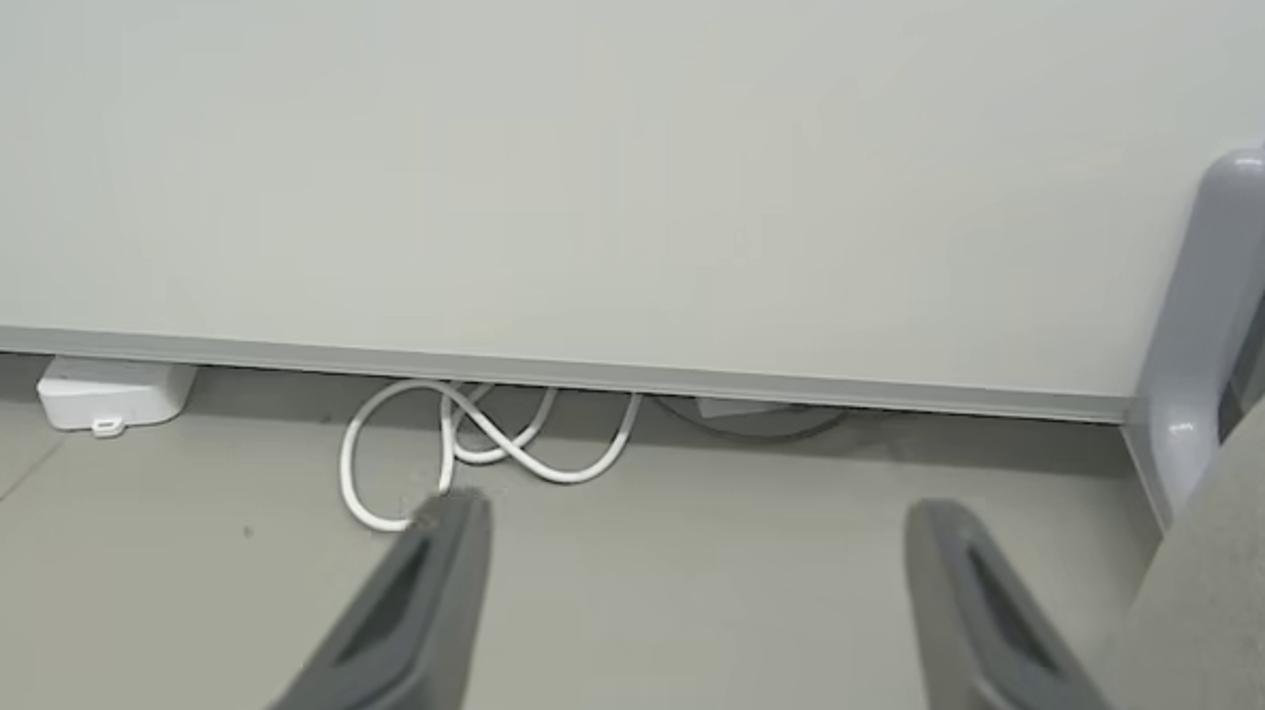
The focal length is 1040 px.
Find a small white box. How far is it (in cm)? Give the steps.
Pixel: (101, 391)
Edge pixels: (38, 393), (183, 402)
Size in the image = √((183 − 38)² + (402 − 393)²) = 145 px
Physical size ≈ 9.9 cm
Depth = focal length × physical size ÷ size in the image = 1040 × 9.9 ÷ 145 = 71.0 cm
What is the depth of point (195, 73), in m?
0.572
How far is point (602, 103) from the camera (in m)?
0.559
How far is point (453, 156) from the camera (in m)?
0.589
